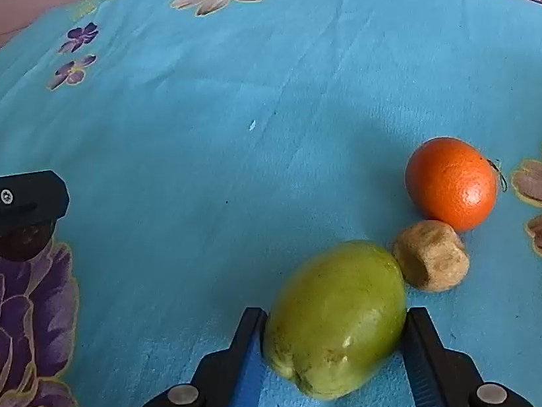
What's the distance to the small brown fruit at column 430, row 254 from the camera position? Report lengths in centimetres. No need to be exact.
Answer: 13 centimetres from the camera.
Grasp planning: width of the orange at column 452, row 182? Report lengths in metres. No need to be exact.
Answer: Around 0.03 metres across.
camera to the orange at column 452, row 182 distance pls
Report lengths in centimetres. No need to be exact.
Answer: I'd estimate 13 centimetres.
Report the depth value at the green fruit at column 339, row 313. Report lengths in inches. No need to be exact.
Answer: The green fruit at column 339, row 313 sits about 4 inches away.
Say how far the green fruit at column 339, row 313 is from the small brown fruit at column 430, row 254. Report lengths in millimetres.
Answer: My estimate is 40 millimetres.
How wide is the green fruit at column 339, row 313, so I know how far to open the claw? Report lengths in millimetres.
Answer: Best guess: 46 millimetres.
